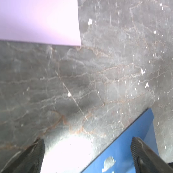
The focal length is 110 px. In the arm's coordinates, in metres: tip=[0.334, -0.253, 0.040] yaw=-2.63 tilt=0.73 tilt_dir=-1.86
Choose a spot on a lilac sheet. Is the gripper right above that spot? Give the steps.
Lilac sheet: at (5, 15)
Going straight down, the gripper lands at: (76, 135)
Gap right in the picture ≈ -0.061 m
Gap up in the picture ≈ 0.098 m
Picture right, in the arm's axes = (cos(yaw), sin(yaw)) = (cos(-2.63), sin(-2.63)) = (-0.872, -0.490)
Picture up, in the arm's axes = (-sin(yaw), cos(yaw)) = (0.490, -0.872)
Move = gap right × picture right + gap up × picture up = -0.061 × (-0.872, -0.490) + 0.098 × (0.490, -0.872) = (0.101, -0.056) m
Goal = tip + move = (0.334, -0.253) + (0.101, -0.056) = (0.435, -0.309) m
Length of the move = √(0.101² + (-0.056)²) = 0.115 m
Lined up (within 0.02 m)? 0.115 ≥ 0.02, so no
